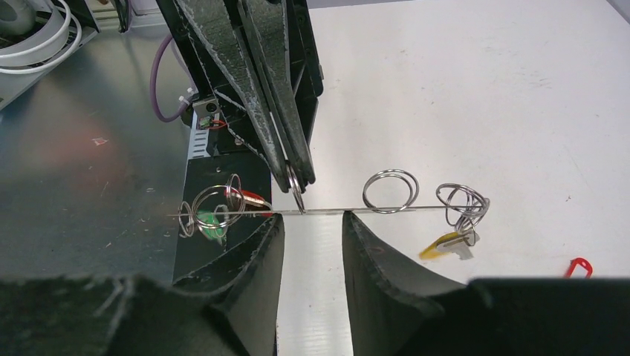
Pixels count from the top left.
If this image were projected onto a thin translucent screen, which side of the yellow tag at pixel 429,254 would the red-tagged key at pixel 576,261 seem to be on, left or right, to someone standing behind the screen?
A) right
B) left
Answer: B
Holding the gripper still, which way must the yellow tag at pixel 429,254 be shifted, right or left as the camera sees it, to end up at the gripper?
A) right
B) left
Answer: B
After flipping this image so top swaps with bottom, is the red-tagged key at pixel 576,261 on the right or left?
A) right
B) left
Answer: A
